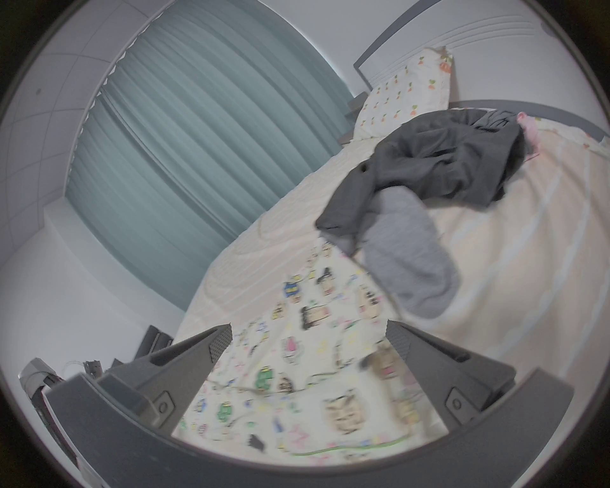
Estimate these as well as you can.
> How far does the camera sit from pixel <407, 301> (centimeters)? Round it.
16 centimeters
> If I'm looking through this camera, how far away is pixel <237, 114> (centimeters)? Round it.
107 centimeters
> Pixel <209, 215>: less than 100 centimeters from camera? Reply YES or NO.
NO
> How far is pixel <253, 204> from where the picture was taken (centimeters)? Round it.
147 centimeters
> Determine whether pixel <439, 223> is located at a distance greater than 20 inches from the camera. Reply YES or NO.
NO
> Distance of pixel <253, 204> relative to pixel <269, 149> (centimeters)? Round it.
51 centimeters
